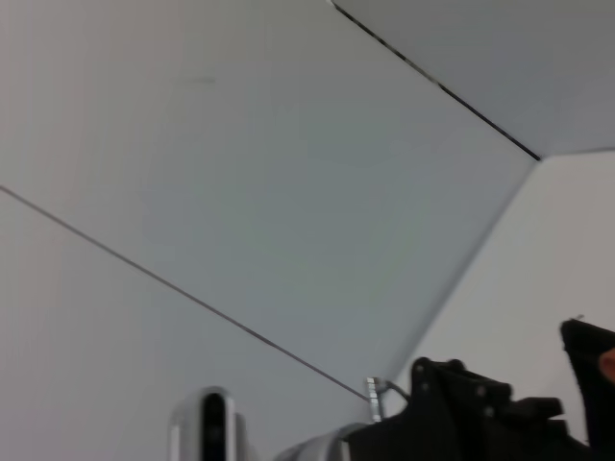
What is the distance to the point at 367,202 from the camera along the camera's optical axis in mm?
738

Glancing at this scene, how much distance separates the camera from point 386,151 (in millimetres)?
734

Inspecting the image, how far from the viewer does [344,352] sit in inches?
29.91

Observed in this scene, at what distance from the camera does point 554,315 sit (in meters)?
0.593

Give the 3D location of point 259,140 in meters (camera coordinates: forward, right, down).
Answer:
(0.694, -0.065, -0.109)

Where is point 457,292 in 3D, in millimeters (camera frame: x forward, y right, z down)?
(780, 192, 81)

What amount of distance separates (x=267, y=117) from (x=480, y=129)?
280 mm

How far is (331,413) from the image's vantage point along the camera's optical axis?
2.510 feet

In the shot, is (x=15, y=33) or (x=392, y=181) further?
(x=392, y=181)

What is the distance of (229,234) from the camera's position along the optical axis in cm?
70.0

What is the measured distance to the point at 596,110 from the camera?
0.602 meters

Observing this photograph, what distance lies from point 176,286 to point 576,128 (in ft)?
1.621

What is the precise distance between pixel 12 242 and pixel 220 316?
244 millimetres

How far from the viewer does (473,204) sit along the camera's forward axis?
2.543 ft

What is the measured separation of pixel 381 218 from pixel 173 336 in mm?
297

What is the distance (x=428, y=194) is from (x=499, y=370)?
0.797ft

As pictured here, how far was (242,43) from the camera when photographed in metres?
0.675

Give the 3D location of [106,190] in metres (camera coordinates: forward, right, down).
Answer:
(0.660, -0.234, -0.047)

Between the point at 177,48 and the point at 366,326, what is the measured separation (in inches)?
16.22
